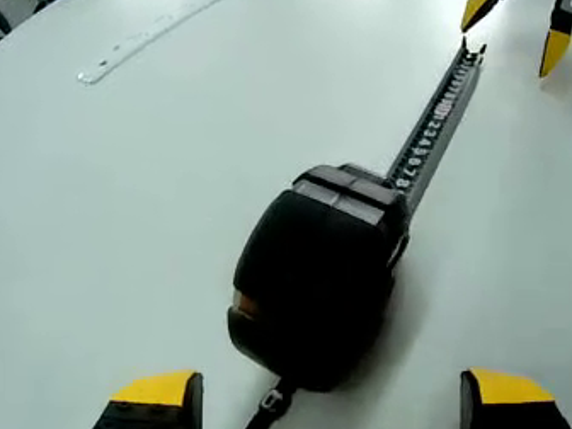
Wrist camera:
Is it the case that pixel 167,36 lies farther from the camera than the case at 317,271?
Yes.

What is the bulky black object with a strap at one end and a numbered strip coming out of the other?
It is a tape measure with its blade partly pulled out.

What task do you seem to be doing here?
Handling or extending a tape measure

depth from camera for pixel 165,266
I need it in metres. Reply in plain English.
Looking through the camera, pixel 165,266 is about 0.205 m away.

Work out which of pixel 164,160 and pixel 465,310 is closer to the camera. Reply in plain English.
Of pixel 164,160 and pixel 465,310, the one in front from the camera's view is pixel 465,310.

How far is pixel 223,84 from where the picture was taken? I need it in metres. Reply in plain English.
By my estimate, pixel 223,84 is 0.303 m from the camera.

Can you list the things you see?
Tape measure, white surface, yellow-and-black gripper tips, clear strip

